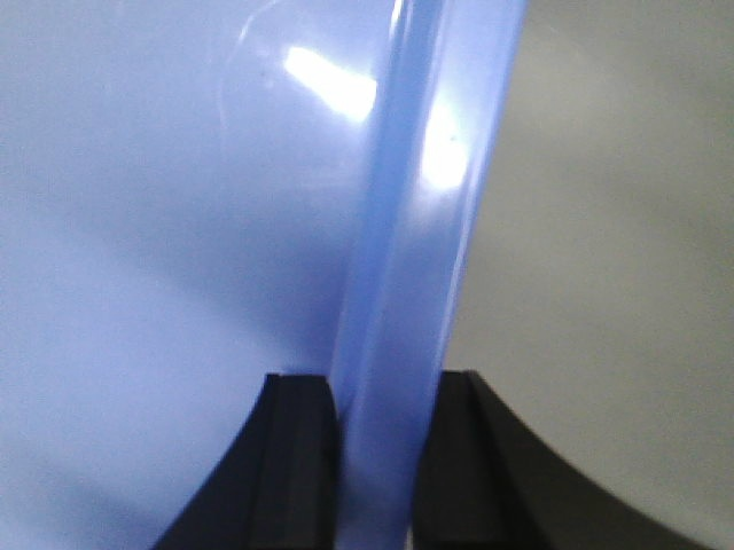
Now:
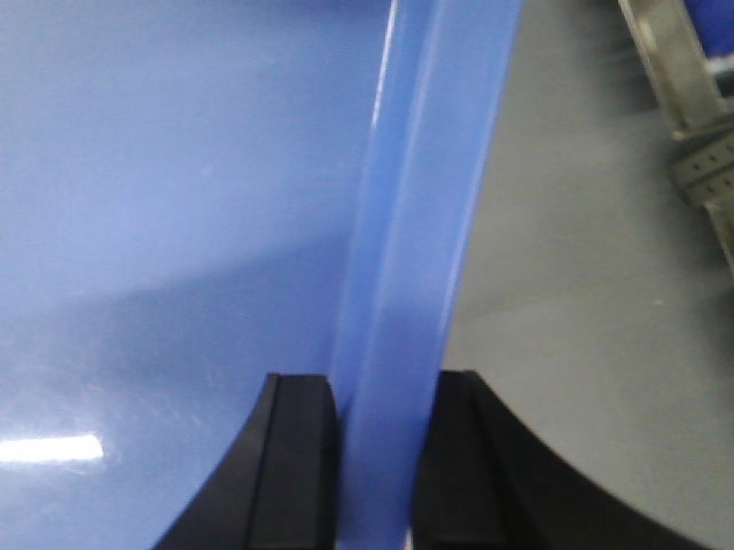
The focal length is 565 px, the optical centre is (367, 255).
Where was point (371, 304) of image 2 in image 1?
[375, 308]
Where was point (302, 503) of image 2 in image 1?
on the gripper
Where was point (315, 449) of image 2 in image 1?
on the gripper
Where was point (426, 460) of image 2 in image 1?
on the gripper
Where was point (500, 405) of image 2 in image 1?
on the gripper
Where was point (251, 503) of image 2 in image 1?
on the gripper
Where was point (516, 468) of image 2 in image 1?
on the gripper
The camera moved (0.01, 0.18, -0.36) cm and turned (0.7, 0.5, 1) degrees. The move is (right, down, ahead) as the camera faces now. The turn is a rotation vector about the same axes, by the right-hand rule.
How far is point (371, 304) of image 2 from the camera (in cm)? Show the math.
In image 1: (375, 308)
Lens distortion: small
Corrected for the turn = (375, 308) rotated by (-0.7, -0.5, -1) degrees = (371, 315)
Disparity in y = 315 - 304 = 11 px
Pixels from centre = 315 - 255 = 60 px
Depth = (focal length · move down - pixels from centre · move ahead) / disparity = (565 · 0.18 - 60 · (-0.36)) / 11 = (101.7 - (-21.6)) / 11 = 123.3 / 11 = 11.2 cm
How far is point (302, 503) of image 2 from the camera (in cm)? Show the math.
In image 1: it moves with the camera, so can't triangulate
Depth by eye ≈ 7.3 cm
